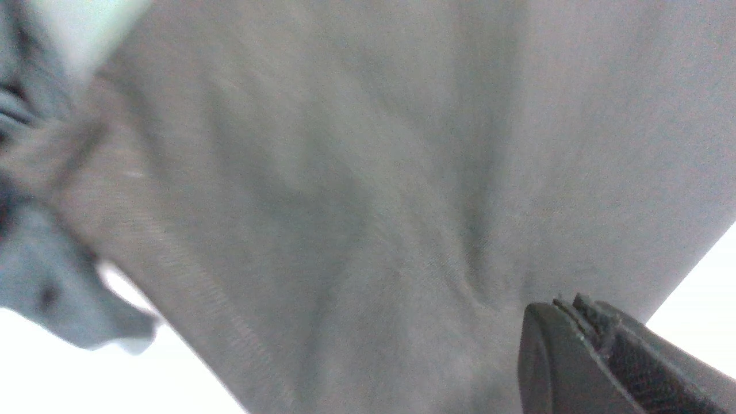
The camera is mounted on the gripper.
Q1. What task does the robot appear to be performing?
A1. Apparently handling or folding fabric

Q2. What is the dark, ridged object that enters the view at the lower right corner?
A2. A gripper finger

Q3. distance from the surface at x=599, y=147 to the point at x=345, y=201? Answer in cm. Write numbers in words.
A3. twelve centimetres

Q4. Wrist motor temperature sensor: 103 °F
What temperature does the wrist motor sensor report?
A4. 103 °F

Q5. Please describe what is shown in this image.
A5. A close, blurry view shows a large piece of dark grey fabric on a bright white surface, with a darker bluish-grey item at the left and a dark gripper finger at the lower right.

